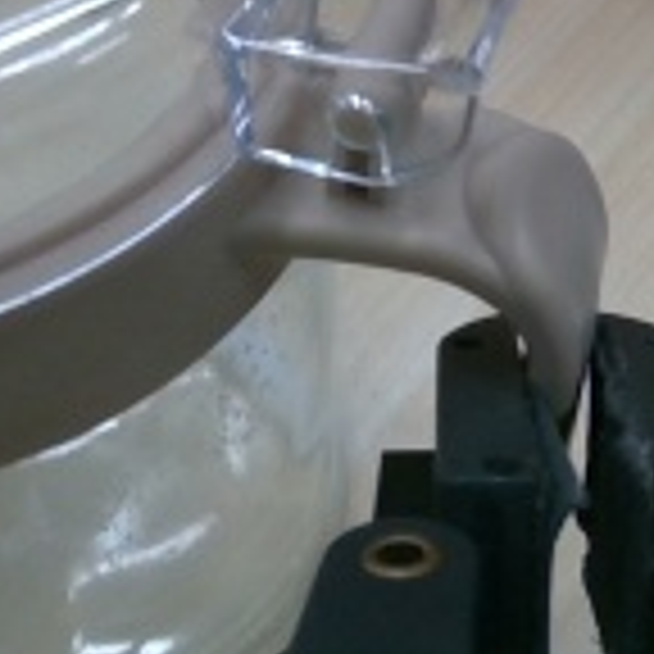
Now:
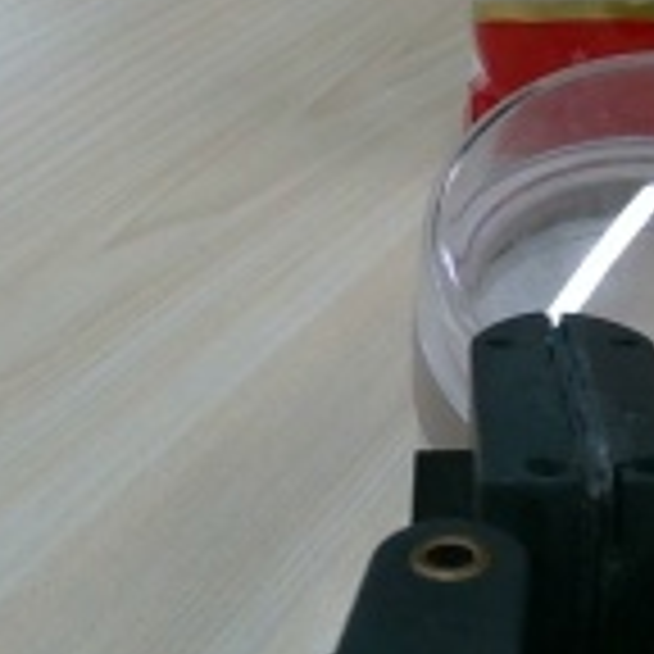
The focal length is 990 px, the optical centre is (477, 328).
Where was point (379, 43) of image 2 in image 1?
out of view
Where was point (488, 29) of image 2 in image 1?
out of view
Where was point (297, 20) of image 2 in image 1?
out of view
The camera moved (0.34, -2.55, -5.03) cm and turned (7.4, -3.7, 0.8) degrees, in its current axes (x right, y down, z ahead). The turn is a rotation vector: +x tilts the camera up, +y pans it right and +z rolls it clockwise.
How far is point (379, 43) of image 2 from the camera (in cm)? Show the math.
Same point in image 1: out of view, so can't triangulate
Estimated depth ≈ 37.1 cm
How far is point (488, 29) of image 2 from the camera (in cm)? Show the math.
Same point in image 1: out of view, so can't triangulate
Estimated depth ≈ 27.2 cm
